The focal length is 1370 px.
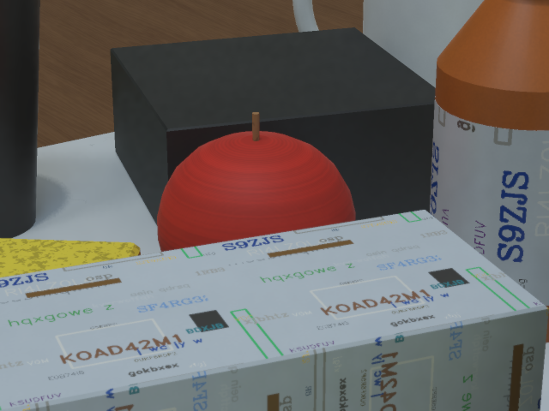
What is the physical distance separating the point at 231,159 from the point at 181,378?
0.169 meters

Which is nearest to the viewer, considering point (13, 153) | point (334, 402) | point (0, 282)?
point (334, 402)

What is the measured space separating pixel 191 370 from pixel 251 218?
0.150m

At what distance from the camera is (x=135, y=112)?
1.978ft

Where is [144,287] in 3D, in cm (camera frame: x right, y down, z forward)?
(-3.4, 2.2, 36.2)

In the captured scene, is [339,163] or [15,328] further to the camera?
[339,163]

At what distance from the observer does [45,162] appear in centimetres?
65.6

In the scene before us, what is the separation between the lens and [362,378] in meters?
0.338

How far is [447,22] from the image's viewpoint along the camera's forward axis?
66.7 cm

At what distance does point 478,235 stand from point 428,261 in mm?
106

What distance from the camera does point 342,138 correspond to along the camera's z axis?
56.5cm

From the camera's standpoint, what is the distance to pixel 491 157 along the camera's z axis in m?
0.465

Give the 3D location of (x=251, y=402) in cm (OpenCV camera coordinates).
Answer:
(-0.5, 4.7, 32.8)

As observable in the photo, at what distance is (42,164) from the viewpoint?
2.142 feet

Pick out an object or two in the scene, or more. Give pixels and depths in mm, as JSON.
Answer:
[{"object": "box", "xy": [291, 98], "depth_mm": 577}]

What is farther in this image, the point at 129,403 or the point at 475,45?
the point at 475,45

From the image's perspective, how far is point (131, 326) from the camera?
0.341m

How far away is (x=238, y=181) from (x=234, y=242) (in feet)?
0.280
